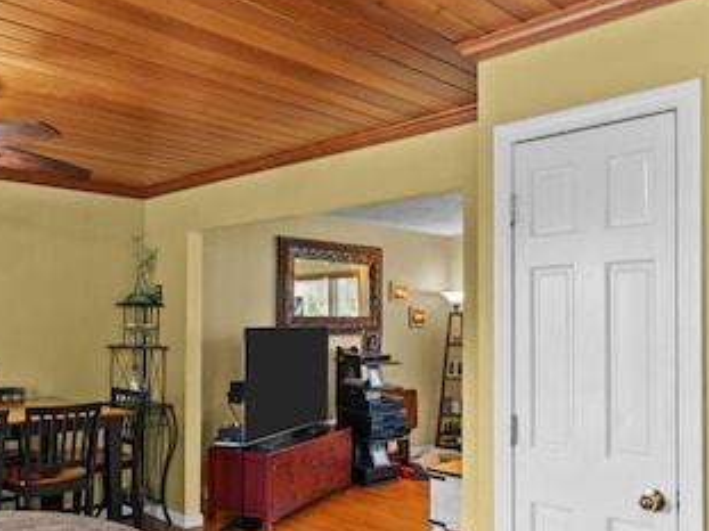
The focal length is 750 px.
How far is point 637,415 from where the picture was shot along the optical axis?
2.27 m

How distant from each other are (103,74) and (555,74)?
1.71 meters

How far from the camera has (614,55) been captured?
242 cm

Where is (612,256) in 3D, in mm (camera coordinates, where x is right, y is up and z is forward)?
(768, 19, 2360)

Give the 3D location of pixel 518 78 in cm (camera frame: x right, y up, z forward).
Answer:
(53, 61, 264)

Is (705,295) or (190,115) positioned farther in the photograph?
(190,115)

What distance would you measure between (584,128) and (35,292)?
3.85 metres

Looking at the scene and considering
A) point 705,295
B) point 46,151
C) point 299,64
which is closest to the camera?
point 705,295

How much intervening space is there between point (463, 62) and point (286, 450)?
3303 millimetres

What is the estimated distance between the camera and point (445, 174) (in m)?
3.70

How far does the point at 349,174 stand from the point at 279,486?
93.6 inches

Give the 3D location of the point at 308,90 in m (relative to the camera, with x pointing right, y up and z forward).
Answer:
(-0.20, 0.73, 3.28)

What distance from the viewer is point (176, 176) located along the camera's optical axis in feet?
16.7

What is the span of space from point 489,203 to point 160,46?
4.23 feet

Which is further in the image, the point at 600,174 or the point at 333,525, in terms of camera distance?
the point at 333,525

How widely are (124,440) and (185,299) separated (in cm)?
105

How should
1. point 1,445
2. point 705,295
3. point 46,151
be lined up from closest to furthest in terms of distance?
point 705,295 < point 1,445 < point 46,151

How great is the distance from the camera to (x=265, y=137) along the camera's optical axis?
409 cm

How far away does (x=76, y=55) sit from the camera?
2.82m

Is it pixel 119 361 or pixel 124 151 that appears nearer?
pixel 124 151

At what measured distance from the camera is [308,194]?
4.37 meters

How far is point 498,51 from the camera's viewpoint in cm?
267

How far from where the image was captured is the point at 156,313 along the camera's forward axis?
5.39m
